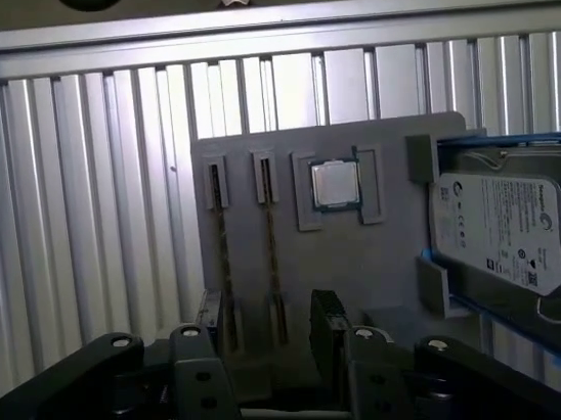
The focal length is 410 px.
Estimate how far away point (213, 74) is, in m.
0.307
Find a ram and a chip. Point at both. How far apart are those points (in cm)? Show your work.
Ram: at (269, 247), depth ≈ 30.5 cm
Chip: at (336, 186), depth ≈ 29.2 cm
Gap in the image plane ≈ 6.6 cm
Depth gap = 30.5 − 29.2 = 1.3 cm
Straight-line distance = √(gap in the image plane² + depth gap²) = √(6.6² + 1.3²) = 6.7 cm
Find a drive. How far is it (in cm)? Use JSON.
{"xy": [500, 226], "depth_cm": 22.4}
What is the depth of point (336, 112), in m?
0.306
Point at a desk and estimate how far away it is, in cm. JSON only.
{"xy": [112, 186], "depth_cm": 30.9}
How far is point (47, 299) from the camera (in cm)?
31.3
